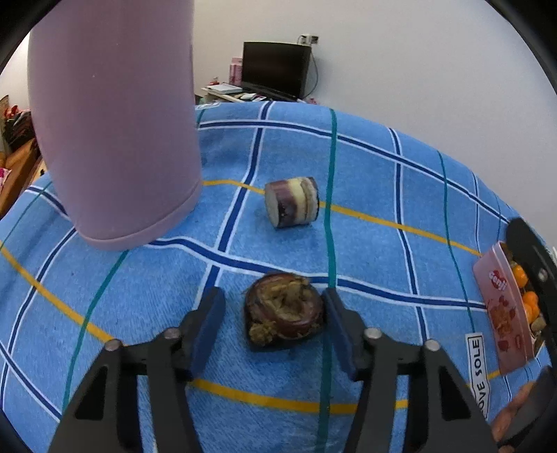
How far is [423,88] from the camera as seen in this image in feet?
2.426

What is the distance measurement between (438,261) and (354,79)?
1437 millimetres

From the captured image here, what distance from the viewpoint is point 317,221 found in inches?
6.88

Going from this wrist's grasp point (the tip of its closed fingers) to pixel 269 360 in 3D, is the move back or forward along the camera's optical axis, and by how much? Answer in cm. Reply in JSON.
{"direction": "back", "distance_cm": 2.9}

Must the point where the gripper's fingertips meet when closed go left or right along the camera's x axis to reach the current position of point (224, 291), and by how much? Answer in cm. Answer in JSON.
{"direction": "left", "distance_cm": 2.9}

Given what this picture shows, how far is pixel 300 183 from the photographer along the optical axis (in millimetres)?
150

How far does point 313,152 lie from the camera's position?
19.5 centimetres

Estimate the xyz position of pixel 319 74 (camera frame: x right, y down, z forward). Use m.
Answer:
(0.347, -1.207, 1.194)

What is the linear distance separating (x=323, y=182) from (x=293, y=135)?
0.059 metres

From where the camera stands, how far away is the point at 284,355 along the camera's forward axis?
10.4cm

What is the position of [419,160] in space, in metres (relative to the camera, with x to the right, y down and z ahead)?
(0.176, -0.094, 0.198)

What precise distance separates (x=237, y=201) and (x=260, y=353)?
11.7 centimetres

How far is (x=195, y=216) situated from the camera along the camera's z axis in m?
0.161

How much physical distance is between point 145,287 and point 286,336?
0.092 m

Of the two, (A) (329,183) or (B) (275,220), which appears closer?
(B) (275,220)

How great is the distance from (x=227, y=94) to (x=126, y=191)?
1937mm

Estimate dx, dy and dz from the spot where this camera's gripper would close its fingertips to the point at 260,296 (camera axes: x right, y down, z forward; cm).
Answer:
(-0.6, -0.5, -2.4)

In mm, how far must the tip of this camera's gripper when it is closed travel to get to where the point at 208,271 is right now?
43

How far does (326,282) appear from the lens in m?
0.133

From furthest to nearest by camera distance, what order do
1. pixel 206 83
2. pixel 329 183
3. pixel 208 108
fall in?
pixel 206 83 > pixel 208 108 > pixel 329 183

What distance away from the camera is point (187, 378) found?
0.202 ft

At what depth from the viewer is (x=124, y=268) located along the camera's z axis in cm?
12.4

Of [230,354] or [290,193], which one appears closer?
[230,354]

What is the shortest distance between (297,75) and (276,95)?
0.838ft

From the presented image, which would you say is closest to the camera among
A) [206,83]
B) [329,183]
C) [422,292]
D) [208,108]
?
[422,292]

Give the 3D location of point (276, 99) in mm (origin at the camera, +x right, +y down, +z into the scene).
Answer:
(34, -1083, 1413)

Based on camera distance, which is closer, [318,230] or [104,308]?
[104,308]
